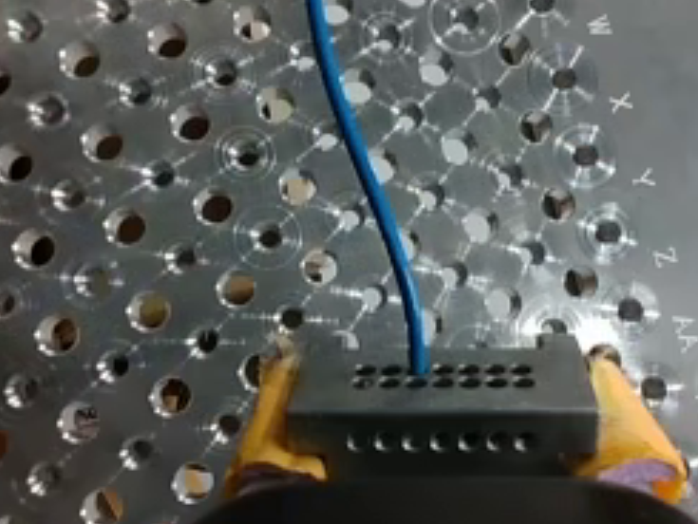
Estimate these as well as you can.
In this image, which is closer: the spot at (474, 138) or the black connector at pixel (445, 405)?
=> black connector at pixel (445, 405)
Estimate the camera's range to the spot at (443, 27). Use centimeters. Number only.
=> 20.9
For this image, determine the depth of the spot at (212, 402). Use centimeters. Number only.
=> 19.9
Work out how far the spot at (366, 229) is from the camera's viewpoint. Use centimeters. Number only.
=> 20.3
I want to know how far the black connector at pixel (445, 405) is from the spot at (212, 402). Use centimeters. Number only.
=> 10.1
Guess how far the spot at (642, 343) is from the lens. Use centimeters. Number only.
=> 20.4
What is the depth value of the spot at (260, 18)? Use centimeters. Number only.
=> 21.0
